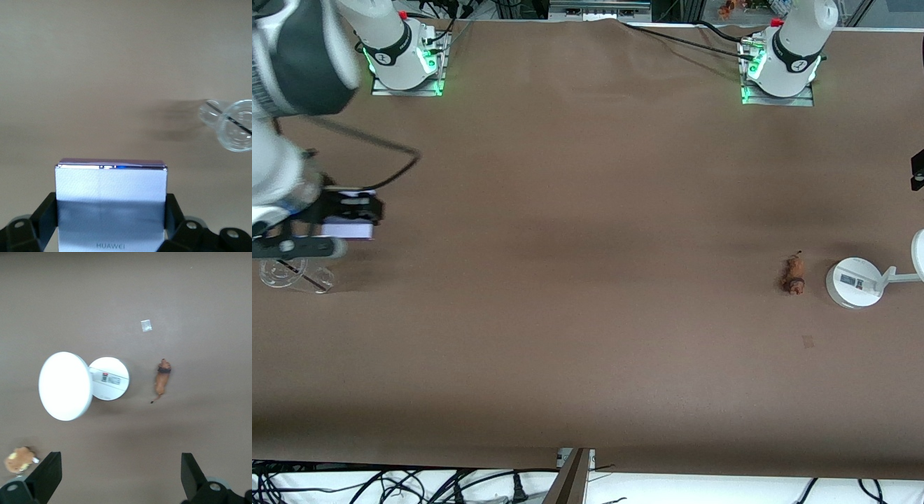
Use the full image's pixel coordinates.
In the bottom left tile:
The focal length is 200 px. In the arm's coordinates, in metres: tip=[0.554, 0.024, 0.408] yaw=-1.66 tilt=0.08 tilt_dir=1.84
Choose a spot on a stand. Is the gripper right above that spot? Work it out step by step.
Stand: pixel (109, 379)
Where the gripper would land: (142, 385)
Gap right in the image ≈ -0.086 m
Gap up in the image ≈ 0.021 m
Image right, in the arm's axes = (cos(yaw), sin(yaw)) = (cos(-1.66), sin(-1.66)) = (-0.089, -0.996)
Image up, in the arm's axes = (-sin(yaw), cos(yaw)) = (0.996, -0.089)
Move = gap right × image right + gap up × image up = -0.086 × (-0.089, -0.996) + 0.021 × (0.996, -0.089) = (0.029, 0.084) m
New position = tip + move = (0.554, 0.024) + (0.029, 0.084) = (0.583, 0.108) m
Distance to move = √(0.029² + 0.084²) = 0.089 m
Lined up (within 0.02 m)? 0.089 ≥ 0.02, so no
